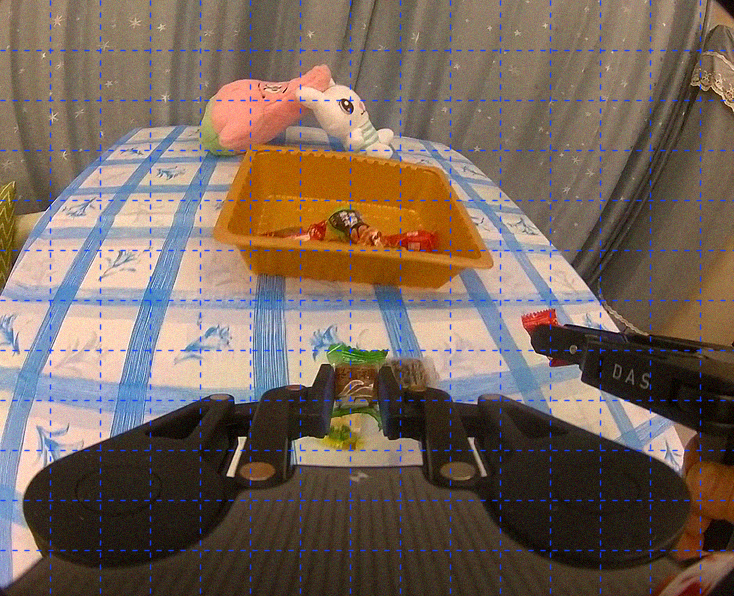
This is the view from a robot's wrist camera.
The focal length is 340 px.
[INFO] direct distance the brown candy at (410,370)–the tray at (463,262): 12.0 centimetres
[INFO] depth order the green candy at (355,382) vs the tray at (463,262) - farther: The tray
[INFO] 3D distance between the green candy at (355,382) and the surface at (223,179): 43.5 centimetres
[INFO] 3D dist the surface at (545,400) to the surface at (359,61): 74.8 centimetres
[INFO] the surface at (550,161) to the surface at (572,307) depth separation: 57.2 centimetres
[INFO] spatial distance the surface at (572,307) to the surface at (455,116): 63.9 centimetres
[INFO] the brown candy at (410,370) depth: 26.4 centimetres
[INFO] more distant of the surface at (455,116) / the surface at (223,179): The surface at (455,116)
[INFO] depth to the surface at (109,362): 22.9 centimetres
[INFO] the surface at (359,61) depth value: 65.3 centimetres
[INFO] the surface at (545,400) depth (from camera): 28.5 centimetres
